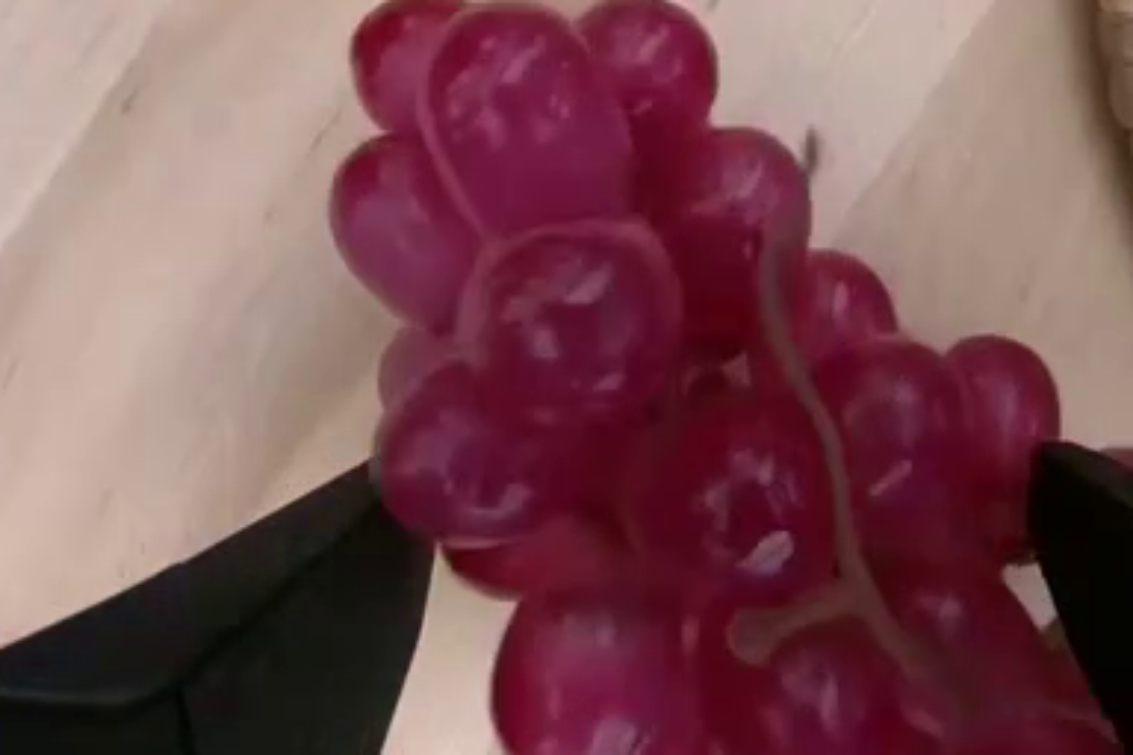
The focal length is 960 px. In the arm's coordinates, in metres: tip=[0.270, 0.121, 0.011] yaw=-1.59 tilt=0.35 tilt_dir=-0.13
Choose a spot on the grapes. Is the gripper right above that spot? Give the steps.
Grapes: pixel (706, 511)
Going straight down, the gripper lands at: (748, 474)
Offset right in the image ~ -0.008 m
Offset up in the image ~ 0.002 m
Image right, in the arm's axes = (cos(yaw), sin(yaw)) = (cos(-1.59), sin(-1.59)) = (-0.019, -1.000)
Image up, in the arm's axes = (-sin(yaw), cos(yaw)) = (1.000, -0.019)
Move = offset right * image right + offset up * image up = -0.008 * (-0.019, -1.000) + 0.002 * (1.000, -0.019) = (0.002, 0.008) m
Goal = tip + move = (0.270, 0.121) + (0.002, 0.008) = (0.272, 0.129) m
Length of the move = sqrt(0.002**2 + 0.008**2) = 0.008 m
Lined up (within 0.02 m)? 0.008 < 0.02, so yes
